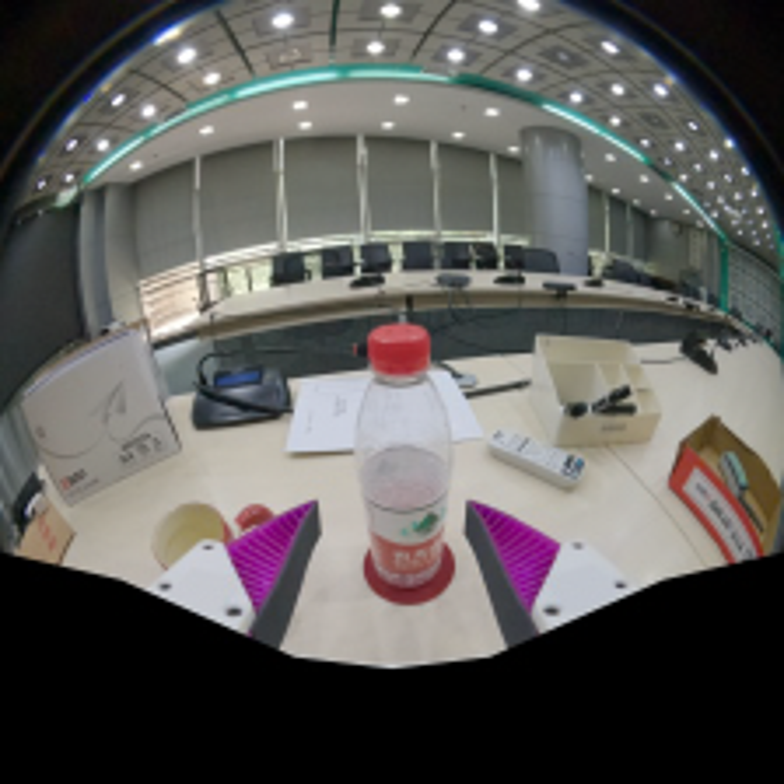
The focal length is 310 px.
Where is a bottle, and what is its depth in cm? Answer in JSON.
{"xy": [404, 460], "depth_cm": 16.7}
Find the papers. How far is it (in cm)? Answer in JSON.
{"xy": [323, 411], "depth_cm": 50.2}
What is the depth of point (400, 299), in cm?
160.0
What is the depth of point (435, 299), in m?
1.625
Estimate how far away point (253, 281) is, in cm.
421.5
